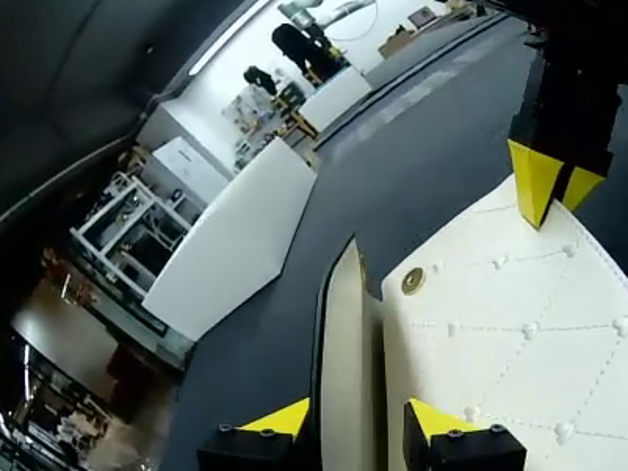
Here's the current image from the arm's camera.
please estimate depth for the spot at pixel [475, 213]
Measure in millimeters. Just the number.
187
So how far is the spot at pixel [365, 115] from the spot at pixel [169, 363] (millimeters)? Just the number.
3253
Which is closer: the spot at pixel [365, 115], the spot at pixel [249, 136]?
spot at pixel [365, 115]
